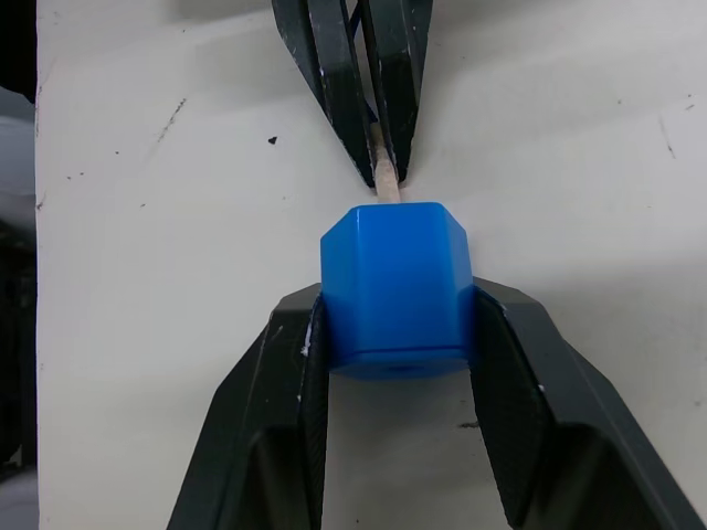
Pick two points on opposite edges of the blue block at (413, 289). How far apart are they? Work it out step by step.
Actual span ≈ 2.9 cm
Endpoints: (323, 294), (473, 287)
Span in pixels = sqrt((473 - 323)^2 + (294 - 287)^2) = 150 px
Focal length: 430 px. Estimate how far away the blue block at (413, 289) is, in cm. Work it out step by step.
Depth = focal length * actual span / span in pixels = 430 * 2.9 / 150 = 8.3 cm
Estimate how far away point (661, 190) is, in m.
0.103
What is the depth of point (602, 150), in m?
0.108
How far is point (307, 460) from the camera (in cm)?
6.2
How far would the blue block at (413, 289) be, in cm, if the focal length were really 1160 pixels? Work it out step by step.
Depth = focal length * actual span / span in pixels = 1160 * 2.9 / 150 = 22.4 cm
